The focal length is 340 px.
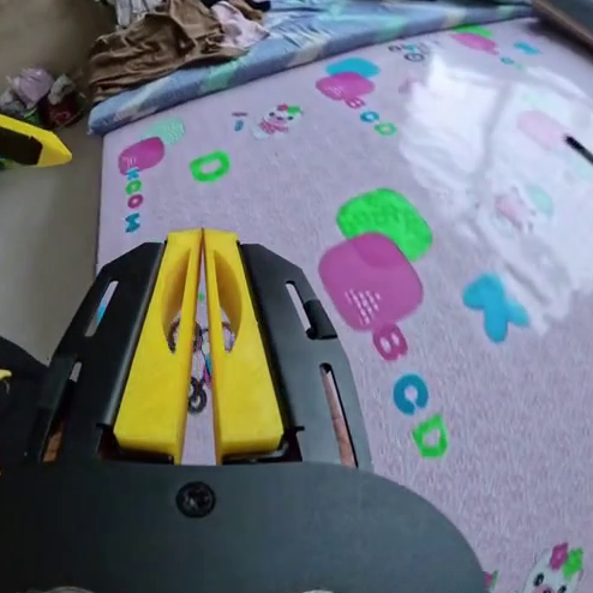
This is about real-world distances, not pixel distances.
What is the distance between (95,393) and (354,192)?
1.954 feet

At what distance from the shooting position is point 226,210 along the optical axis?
2.018 feet

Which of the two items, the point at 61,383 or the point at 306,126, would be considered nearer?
the point at 61,383

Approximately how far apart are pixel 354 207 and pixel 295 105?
0.391 meters

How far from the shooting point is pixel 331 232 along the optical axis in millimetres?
563

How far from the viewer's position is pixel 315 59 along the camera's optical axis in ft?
2.965

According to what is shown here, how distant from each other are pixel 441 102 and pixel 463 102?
0.061m

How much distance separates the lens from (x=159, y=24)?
93.1 cm

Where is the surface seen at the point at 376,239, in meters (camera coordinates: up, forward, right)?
(0.087, 0.545, 0.131)

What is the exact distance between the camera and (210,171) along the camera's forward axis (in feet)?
2.255

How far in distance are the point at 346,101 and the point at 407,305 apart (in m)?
0.556

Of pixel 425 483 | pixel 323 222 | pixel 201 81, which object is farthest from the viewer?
pixel 201 81

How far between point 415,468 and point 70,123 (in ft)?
12.631

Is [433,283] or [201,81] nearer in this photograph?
[433,283]

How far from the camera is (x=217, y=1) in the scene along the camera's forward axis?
3.140 ft

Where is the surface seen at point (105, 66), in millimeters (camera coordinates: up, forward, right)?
(891, 951, -697)

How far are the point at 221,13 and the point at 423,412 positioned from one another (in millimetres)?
1362

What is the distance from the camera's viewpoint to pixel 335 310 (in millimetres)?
492

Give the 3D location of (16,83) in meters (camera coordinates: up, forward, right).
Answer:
(2.123, 2.093, -2.707)

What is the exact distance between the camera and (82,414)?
57 mm

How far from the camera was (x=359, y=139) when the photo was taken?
0.676 metres

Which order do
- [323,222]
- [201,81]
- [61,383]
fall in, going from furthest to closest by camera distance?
[201,81] > [323,222] > [61,383]

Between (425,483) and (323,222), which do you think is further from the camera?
(323,222)
